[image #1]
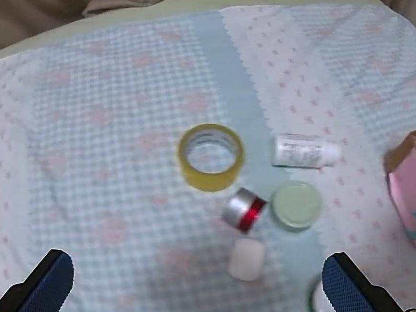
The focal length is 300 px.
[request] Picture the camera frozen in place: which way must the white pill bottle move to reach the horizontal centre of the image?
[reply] Left
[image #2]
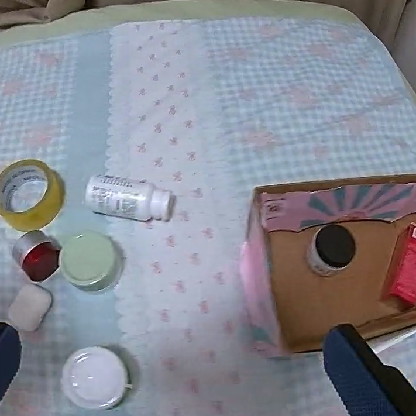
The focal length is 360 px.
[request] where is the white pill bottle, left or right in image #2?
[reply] Left
